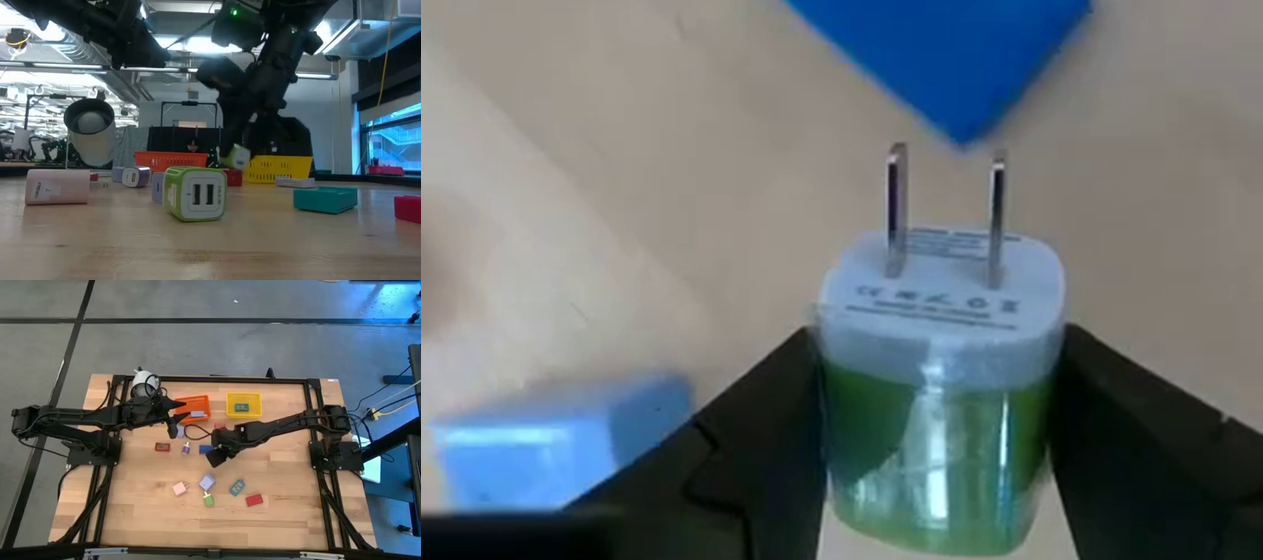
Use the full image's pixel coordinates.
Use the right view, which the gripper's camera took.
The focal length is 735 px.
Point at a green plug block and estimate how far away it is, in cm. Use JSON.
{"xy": [940, 394], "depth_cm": 8.6}
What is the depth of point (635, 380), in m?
0.183
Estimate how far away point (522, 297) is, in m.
0.196
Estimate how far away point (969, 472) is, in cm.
9.0
